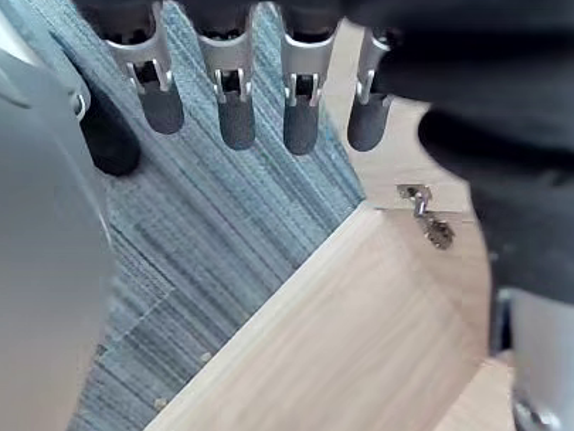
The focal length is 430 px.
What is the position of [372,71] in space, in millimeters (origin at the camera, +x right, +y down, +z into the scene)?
(27, -46, 137)

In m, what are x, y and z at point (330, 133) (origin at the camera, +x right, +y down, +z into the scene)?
(0.072, -0.133, 0.698)

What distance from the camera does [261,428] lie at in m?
0.605

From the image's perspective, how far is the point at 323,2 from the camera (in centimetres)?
6.7

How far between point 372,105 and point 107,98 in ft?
1.686

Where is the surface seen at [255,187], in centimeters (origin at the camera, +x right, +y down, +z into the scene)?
(-4.7, -4.3, 65.5)

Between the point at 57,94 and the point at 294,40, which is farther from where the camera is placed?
the point at 57,94

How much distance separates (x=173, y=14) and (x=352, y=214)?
0.400 metres

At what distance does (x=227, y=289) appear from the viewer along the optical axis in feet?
2.128

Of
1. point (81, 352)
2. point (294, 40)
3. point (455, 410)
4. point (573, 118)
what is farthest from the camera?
point (455, 410)

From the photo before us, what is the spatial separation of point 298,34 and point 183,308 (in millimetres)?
550

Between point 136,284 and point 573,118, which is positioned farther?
point 136,284

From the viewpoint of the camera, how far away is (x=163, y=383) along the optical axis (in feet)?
2.033

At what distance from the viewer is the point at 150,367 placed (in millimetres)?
612

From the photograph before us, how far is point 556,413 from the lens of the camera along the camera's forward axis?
0.058m

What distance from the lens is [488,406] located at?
2.299 ft

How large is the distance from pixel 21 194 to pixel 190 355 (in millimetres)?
565

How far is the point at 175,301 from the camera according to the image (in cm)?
62.0

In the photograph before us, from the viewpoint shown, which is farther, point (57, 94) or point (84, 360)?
point (57, 94)

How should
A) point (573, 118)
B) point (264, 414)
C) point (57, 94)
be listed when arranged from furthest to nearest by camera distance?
1. point (264, 414)
2. point (57, 94)
3. point (573, 118)

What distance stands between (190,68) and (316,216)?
29.1 centimetres

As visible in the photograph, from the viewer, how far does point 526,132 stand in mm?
43

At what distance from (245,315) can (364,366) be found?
20.2 centimetres
